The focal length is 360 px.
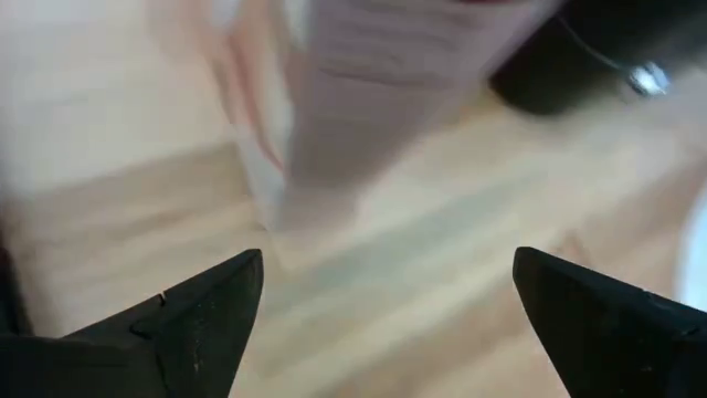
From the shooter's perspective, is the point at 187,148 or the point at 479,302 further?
the point at 479,302

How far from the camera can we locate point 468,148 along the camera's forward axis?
0.249 meters

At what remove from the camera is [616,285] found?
78mm

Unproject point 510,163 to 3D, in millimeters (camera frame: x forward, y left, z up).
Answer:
(255, -110, 29)

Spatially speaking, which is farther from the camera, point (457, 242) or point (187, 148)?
point (457, 242)

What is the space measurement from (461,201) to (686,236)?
188 millimetres

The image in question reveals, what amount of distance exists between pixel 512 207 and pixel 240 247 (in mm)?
179

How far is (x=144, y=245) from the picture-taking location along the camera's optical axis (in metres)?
0.185

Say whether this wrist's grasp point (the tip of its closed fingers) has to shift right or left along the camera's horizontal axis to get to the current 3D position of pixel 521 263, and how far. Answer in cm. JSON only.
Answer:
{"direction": "right", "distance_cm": 3.8}

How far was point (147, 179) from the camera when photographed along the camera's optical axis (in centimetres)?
19.2

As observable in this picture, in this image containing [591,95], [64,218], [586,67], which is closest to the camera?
[64,218]

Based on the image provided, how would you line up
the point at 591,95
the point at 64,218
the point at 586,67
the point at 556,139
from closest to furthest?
the point at 64,218
the point at 586,67
the point at 591,95
the point at 556,139

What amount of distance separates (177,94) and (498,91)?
216 millimetres

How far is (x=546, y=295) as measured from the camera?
91 millimetres

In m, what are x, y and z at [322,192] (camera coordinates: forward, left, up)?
(0.214, 0.021, 0.006)

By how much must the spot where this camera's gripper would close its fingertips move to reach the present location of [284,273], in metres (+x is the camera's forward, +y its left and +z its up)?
(0.090, 0.050, -0.020)

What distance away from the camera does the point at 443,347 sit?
0.690ft

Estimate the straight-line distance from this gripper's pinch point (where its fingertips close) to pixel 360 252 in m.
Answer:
0.104

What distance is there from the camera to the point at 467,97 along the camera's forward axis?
0.848 ft

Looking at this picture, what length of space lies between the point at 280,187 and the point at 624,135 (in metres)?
0.276

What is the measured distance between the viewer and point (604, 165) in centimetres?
27.4

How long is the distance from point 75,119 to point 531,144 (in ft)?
0.940

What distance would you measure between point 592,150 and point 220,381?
11.81 inches

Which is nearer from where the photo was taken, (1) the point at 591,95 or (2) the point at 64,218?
(2) the point at 64,218

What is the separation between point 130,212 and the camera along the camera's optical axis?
0.612ft

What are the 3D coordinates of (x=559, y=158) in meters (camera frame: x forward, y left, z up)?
(0.266, -0.151, 0.033)

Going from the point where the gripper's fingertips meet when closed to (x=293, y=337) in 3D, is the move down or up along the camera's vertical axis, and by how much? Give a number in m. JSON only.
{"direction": "down", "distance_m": 0.053}
